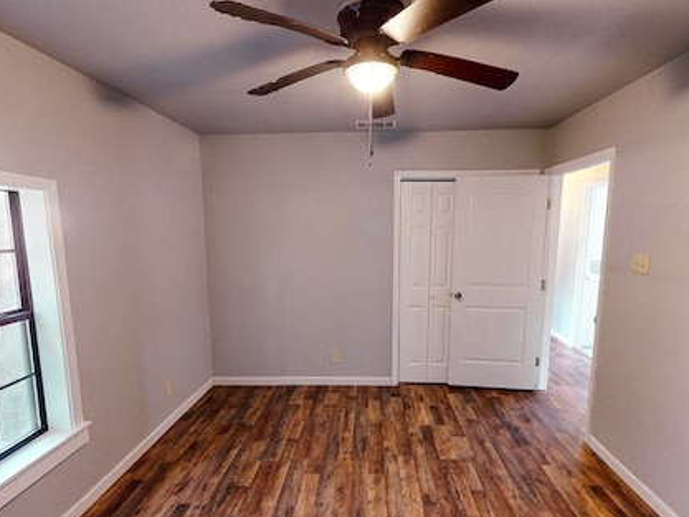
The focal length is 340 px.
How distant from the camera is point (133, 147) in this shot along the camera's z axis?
2.36m

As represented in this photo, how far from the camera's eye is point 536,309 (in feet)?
9.90

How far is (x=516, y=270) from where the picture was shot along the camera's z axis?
302cm

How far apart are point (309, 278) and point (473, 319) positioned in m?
1.59

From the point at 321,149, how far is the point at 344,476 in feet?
8.41

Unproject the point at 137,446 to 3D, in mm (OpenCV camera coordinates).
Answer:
(-1375, 1276, 2351)

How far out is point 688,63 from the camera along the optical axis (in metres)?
1.61

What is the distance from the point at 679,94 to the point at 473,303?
6.48 feet

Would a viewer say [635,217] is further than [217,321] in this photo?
No

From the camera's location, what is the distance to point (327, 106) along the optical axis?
2484 mm

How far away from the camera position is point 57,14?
144 centimetres

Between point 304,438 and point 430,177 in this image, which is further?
point 430,177

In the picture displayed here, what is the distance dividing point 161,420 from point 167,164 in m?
1.94

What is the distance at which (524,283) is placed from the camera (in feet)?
9.89

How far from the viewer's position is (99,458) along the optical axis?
2.04m

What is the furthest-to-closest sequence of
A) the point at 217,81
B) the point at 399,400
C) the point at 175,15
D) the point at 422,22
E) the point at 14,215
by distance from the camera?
the point at 399,400
the point at 217,81
the point at 14,215
the point at 175,15
the point at 422,22

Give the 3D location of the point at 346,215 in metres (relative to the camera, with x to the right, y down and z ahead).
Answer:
(0.04, -0.39, 3.20)

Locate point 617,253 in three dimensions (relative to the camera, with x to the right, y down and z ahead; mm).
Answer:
(1725, -26, 2077)

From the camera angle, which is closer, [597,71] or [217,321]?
[597,71]

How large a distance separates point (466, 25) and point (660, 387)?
2.06 meters

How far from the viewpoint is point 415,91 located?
2211mm

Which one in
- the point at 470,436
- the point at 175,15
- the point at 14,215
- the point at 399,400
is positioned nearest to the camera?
the point at 175,15

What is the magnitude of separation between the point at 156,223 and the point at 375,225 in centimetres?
177
